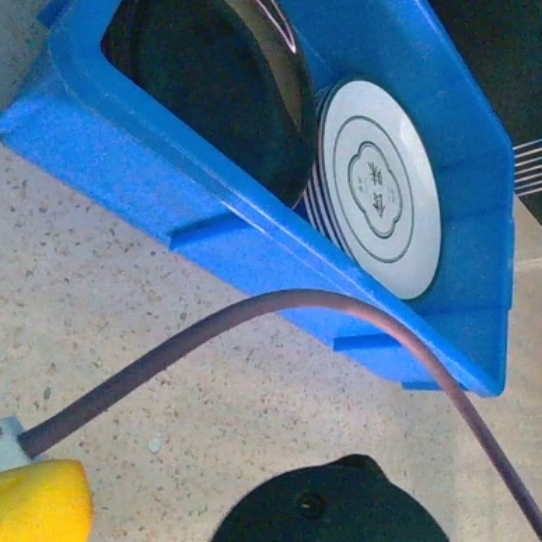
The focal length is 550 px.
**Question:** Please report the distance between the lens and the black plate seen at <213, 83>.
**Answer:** 0.300 m

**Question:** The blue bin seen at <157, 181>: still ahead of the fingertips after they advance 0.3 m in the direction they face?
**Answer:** no

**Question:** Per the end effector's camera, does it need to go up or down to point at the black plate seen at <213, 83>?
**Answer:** up

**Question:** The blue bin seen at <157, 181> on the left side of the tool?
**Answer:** yes

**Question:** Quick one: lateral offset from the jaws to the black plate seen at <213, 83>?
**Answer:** 0.067 m to the left

